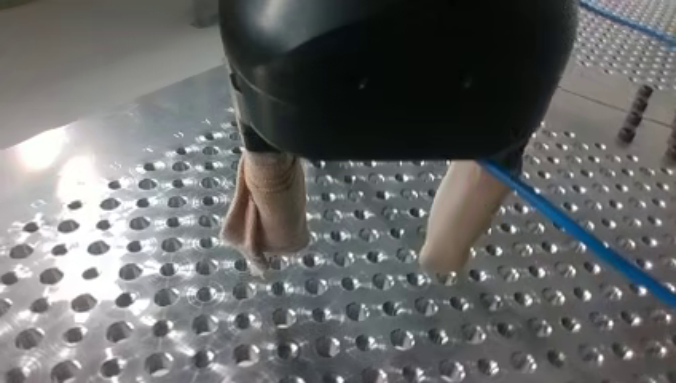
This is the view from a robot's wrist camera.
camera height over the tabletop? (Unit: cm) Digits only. 14.9
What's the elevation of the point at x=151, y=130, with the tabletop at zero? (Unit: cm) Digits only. 0.0
